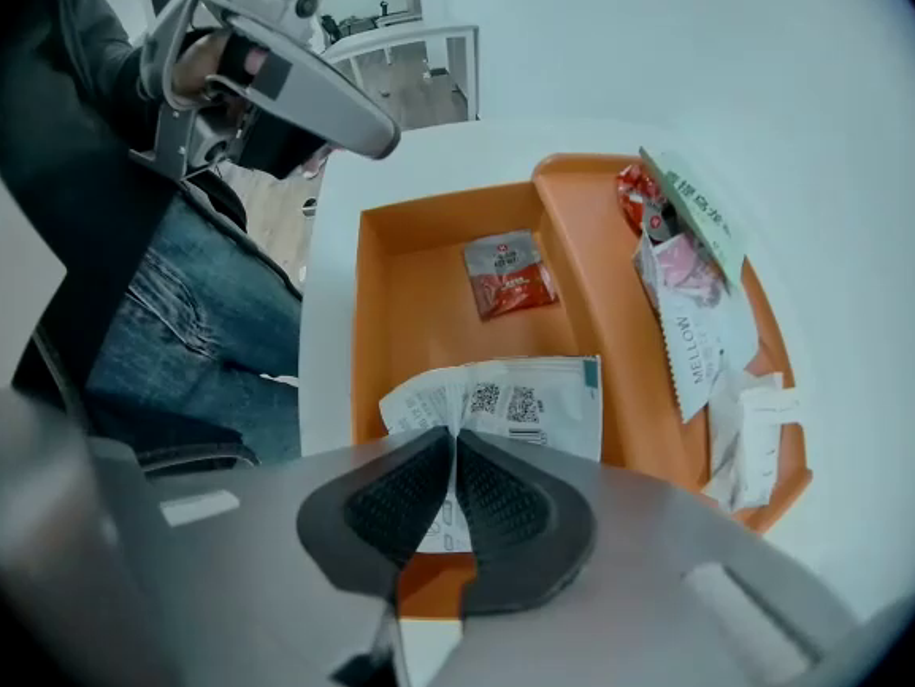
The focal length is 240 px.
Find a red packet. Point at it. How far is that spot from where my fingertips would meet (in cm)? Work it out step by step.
Where the fingertips would meet: pixel (444, 424), depth ≈ 10.7 cm
Red packet: pixel (508, 273), depth ≈ 18.2 cm
Forward = object depth − fingertip depth = 18.2 − 10.7 = 7.5 cm
Right of the fingertips ≈ 4.5 cm
Down from the fingertips ≈ -8.3 cm
Total distance = √(forward² + right² + down²) = √(7.5² + 4.5² + (-8.3)²) = 12.1 cm
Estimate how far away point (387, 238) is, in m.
0.181
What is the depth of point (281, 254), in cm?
122.5
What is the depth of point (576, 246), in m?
0.120
